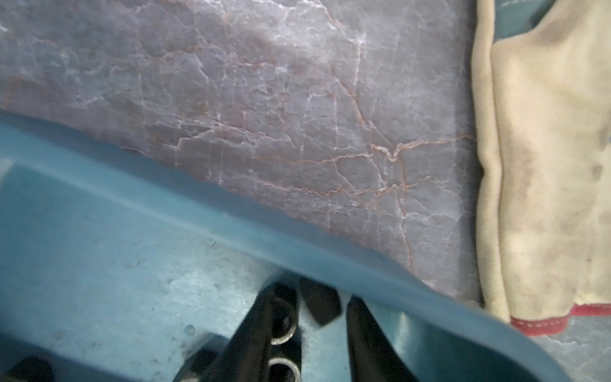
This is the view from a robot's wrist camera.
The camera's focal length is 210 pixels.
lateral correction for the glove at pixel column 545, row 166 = Right
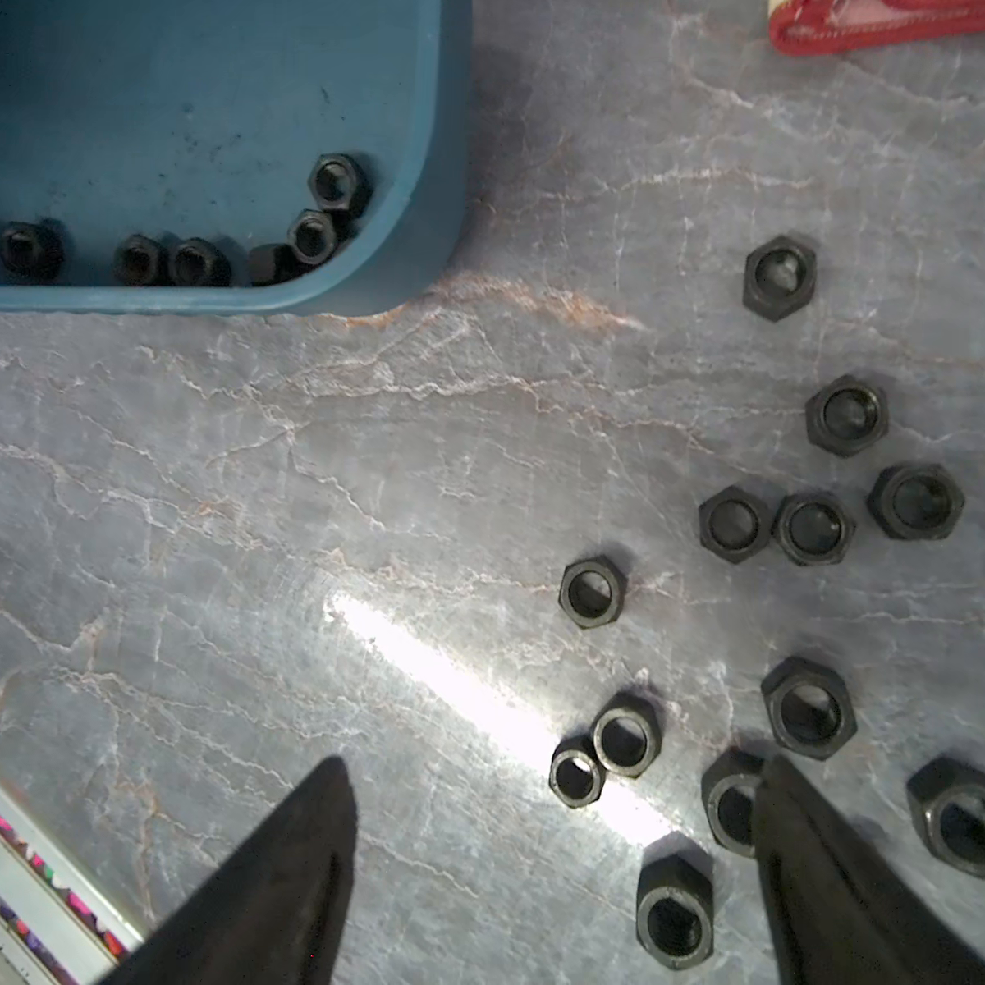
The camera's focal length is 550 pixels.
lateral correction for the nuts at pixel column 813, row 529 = Right
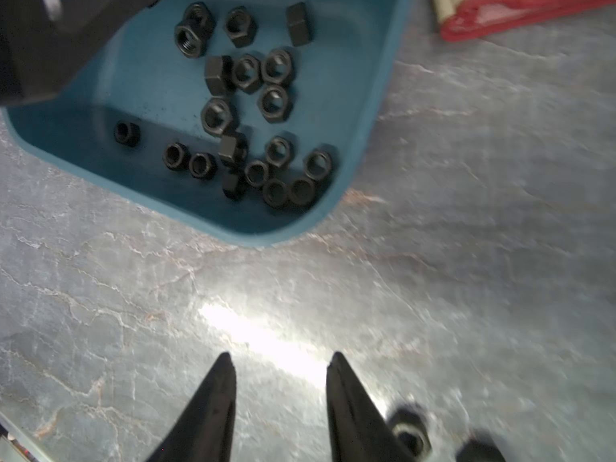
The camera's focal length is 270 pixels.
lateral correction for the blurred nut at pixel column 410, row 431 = Right
